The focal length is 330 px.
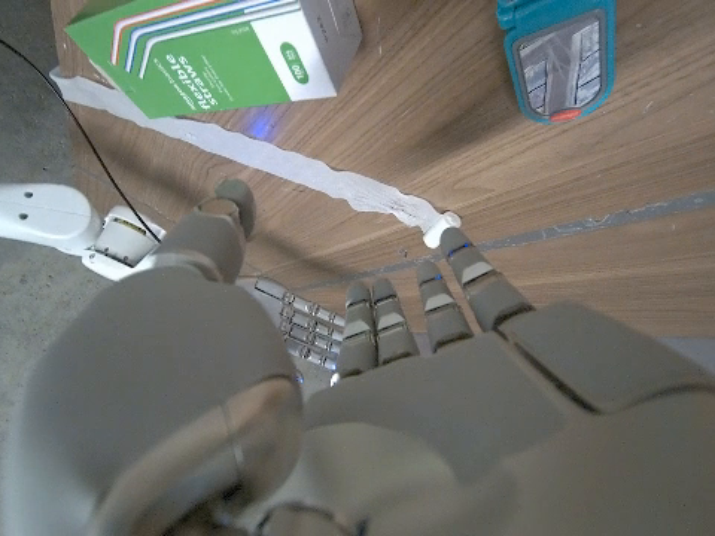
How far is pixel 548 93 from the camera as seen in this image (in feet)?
0.69

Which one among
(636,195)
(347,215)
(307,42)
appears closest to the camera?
(307,42)

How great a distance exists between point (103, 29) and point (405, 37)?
0.21m

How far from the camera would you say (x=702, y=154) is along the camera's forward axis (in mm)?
236

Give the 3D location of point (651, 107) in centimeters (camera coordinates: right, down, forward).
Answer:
(19.0, -9.5, 22.1)

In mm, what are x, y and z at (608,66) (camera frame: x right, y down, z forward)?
(139, -102, 190)

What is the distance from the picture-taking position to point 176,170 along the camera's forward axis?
48.9cm

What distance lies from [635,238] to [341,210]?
0.31m

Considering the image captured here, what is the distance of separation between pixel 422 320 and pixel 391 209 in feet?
1.20

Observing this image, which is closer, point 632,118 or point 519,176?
point 632,118

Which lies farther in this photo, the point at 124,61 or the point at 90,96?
the point at 90,96

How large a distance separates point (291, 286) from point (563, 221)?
598mm

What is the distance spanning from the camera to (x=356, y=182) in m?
0.38

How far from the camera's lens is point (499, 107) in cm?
25.3

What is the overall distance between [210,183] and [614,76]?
469 millimetres

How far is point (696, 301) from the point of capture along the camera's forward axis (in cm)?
37.3

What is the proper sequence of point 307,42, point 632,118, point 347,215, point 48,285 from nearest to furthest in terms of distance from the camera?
point 307,42
point 632,118
point 347,215
point 48,285

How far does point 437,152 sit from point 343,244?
0.812 ft

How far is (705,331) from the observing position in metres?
0.41

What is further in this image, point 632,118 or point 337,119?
point 337,119

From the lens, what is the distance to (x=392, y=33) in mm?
232

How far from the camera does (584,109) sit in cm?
21.3

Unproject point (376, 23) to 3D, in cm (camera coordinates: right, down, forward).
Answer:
(1.2, -15.2, 22.9)
